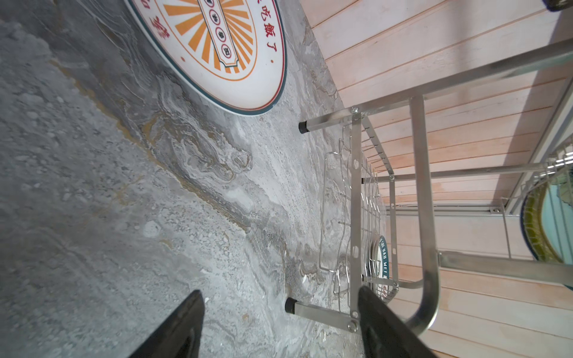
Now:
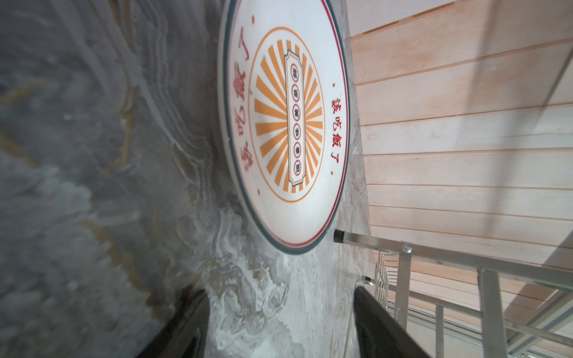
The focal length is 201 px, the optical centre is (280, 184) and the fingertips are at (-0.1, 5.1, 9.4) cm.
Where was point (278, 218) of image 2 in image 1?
[214, 87]
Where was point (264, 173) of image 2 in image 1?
[187, 48]
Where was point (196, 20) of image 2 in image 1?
out of view
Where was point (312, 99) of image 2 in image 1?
out of view
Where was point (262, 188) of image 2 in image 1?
[187, 58]
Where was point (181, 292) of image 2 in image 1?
[142, 127]
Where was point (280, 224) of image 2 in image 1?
[216, 91]
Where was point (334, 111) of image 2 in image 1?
[259, 1]
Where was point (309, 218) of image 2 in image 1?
[251, 94]
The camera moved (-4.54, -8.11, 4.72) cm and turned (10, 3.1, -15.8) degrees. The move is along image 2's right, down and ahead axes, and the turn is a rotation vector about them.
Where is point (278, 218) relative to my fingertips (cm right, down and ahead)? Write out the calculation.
Same point in image 1: (214, 87)
Lens distortion: small, but non-square pixels can throw off triangulation
Depth ≈ 13.3 cm
Right of the camera ≈ -0.1 cm
Down from the camera ≈ 2.1 cm
Offset = (right, down, depth) - fingertips = (-0.1, 2.1, 13.3) - (-0.1, 5.1, 9.4) = (0.0, -3.0, 3.9) cm
Between the fingers? no
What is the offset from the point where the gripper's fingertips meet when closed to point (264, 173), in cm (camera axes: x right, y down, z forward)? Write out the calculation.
Same point in image 1: (187, 48)
Lens distortion: small
With the camera's turn undone = (187, 48) rotated by (-10, -3.1, 15.8) degrees = (217, 73)
Shift in y = 73 - 173 = -100 px
Pixels from centre = 73 - 184 = -111 px
Depth = (focal length · move down - pixels from centre · move ahead) / shift = (201 · (-8.11) - (-111) · 4.72) / (-100) = (-1630.11 - (-523.92)) / (-100) = -1106.19 / (-100) = 11.1 cm
Right of the camera = (x - centre x) · depth / focal length = (264 - 280) · 11.1 / 201 = -0.9 cm
Down from the camera = (y - centre y) · depth / focal length = (173 - 184) · 11.1 / 201 = -0.6 cm
Offset = (right, down, depth) - fingertips = (-0.9, -0.6, 11.1) - (-0.1, 5.1, 9.4) = (-0.8, -5.7, 1.7) cm
Between the fingers? no
